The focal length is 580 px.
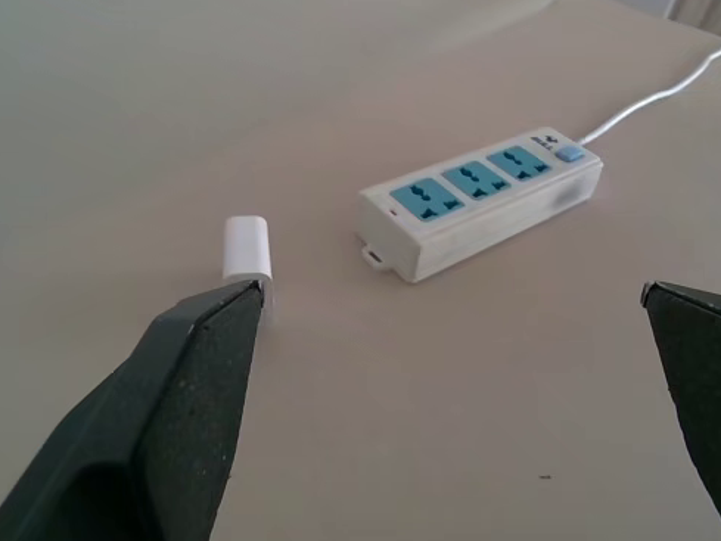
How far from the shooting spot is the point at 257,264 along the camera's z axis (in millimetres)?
294

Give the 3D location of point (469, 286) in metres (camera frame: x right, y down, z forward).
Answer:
(0.065, 0.010, 0.345)

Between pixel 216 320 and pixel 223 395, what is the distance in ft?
0.036

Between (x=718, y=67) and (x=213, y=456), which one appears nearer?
(x=213, y=456)

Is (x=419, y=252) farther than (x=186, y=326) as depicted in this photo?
Yes

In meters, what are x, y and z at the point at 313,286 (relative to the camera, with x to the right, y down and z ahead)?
(-0.026, 0.009, 0.336)

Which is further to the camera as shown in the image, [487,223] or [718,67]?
[718,67]

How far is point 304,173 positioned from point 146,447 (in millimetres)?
364

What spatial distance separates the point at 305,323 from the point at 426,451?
0.312ft

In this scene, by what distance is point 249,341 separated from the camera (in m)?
0.098

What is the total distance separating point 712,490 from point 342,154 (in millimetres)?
382

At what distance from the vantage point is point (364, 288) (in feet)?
1.109

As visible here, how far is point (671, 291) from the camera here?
9.3cm

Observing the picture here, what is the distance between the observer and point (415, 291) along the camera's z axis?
0.340 m

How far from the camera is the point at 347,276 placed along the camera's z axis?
0.344 metres

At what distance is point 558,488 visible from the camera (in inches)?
10.06

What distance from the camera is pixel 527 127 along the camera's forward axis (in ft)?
1.610
